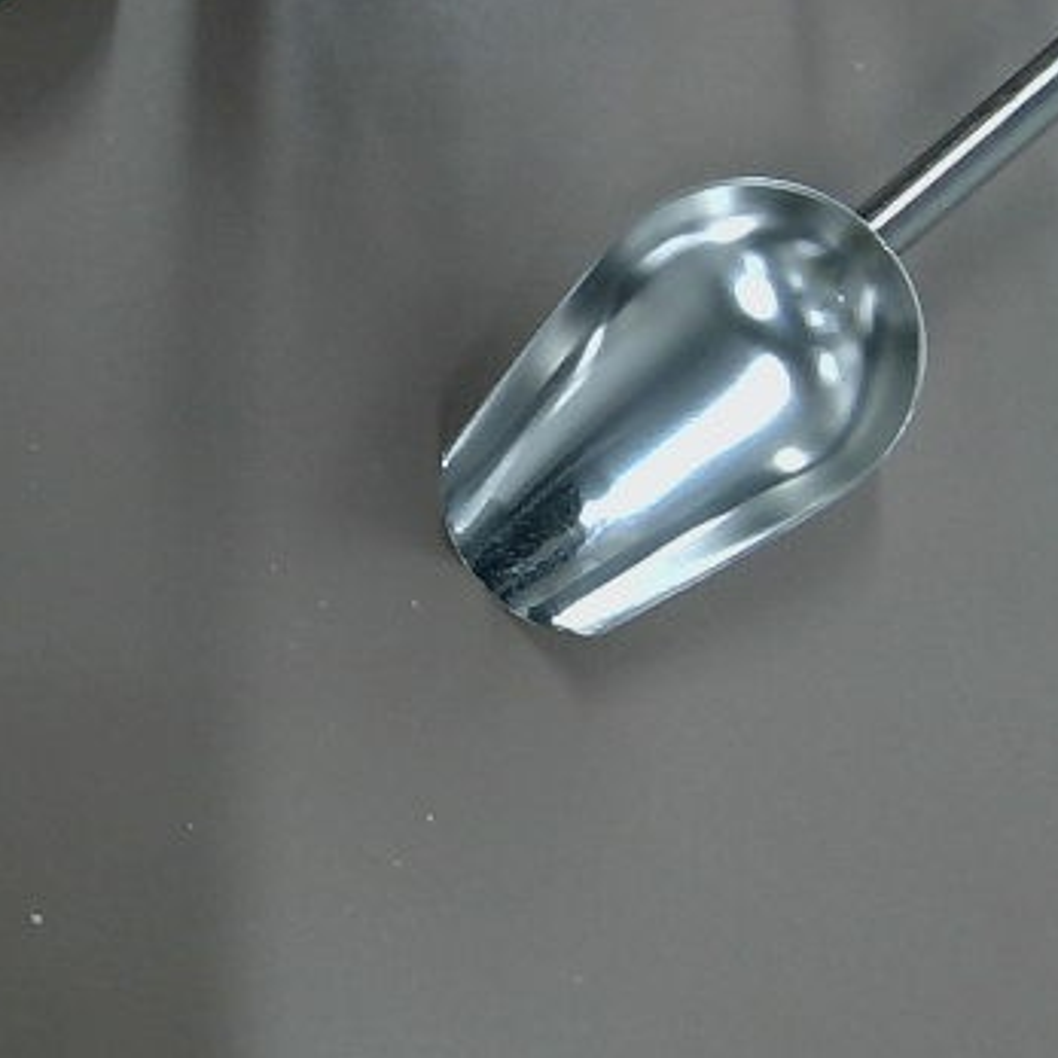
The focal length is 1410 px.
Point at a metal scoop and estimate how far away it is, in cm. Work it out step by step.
Location: (724, 376)
Edges: (696, 192), (912, 407)
Size in pixels = sqrt((912 - 696)**2 + (407 - 192)**2) = 305 px
Real size ~ 8.6 cm
Depth = focal length * real size / size in pixels = 1410 * 8.6 / 305 = 39.8 cm
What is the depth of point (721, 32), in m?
0.46
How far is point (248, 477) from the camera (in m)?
0.43
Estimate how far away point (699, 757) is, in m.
0.42
